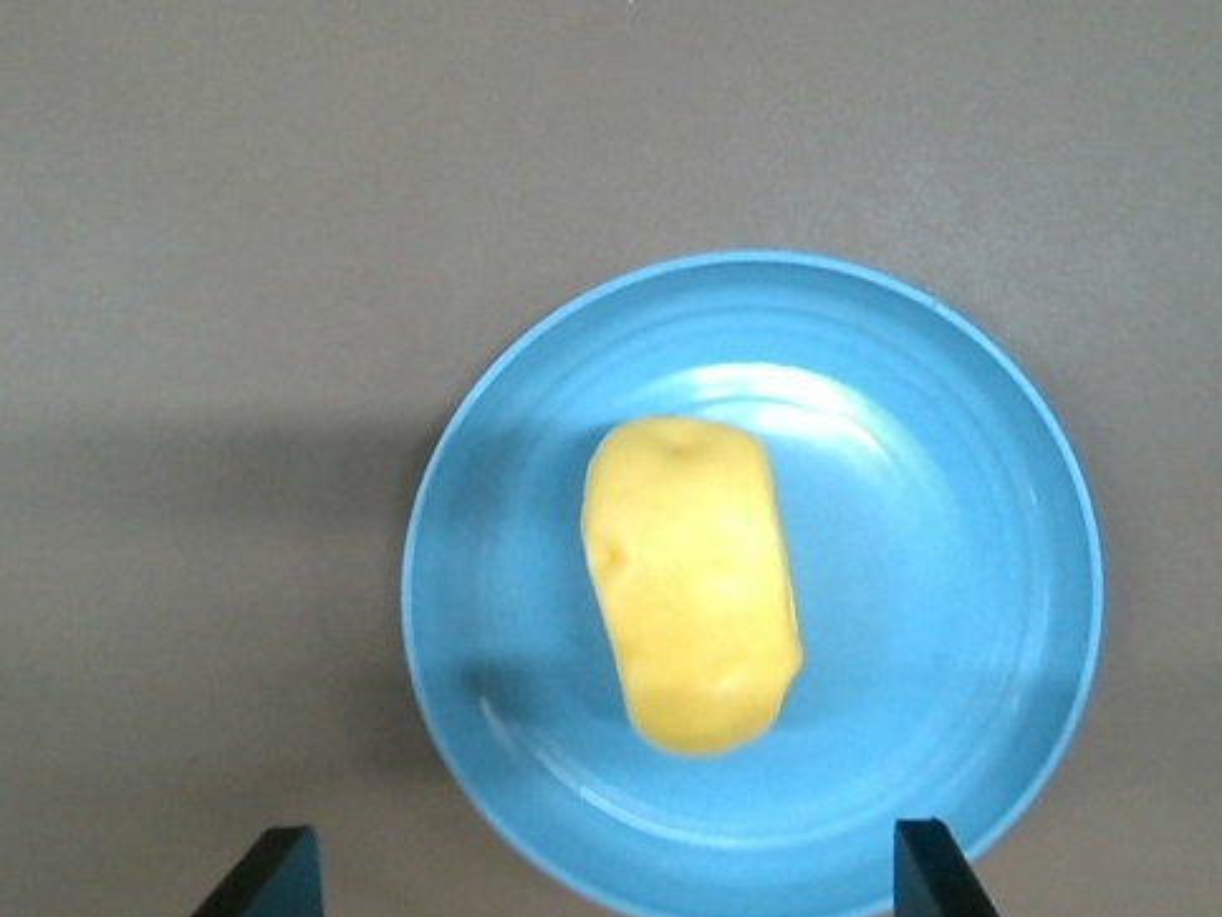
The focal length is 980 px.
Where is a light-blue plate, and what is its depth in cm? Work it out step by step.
Pixel: (927, 478)
Edges: (450, 764), (1052, 419)
Apparent span = sqrt((1052 - 450)**2 + (764 - 419)**2) = 694 px
Physical span ~ 19.6 cm
Distance from the camera = focal length * physical span / apparent span = 980 * 19.6 / 694 = 27.7 cm
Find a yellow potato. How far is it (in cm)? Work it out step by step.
Pixel: (680, 516)
Edges: (660, 418), (721, 751)
Apparent span = sqrt((721 - 660)**2 + (751 - 418)**2) = 339 px
Physical span ~ 8.9 cm
Distance from the camera = focal length * physical span / apparent span = 980 * 8.9 / 339 = 25.7 cm
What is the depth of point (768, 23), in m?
0.28
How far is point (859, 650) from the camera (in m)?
0.29
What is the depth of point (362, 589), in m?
0.30
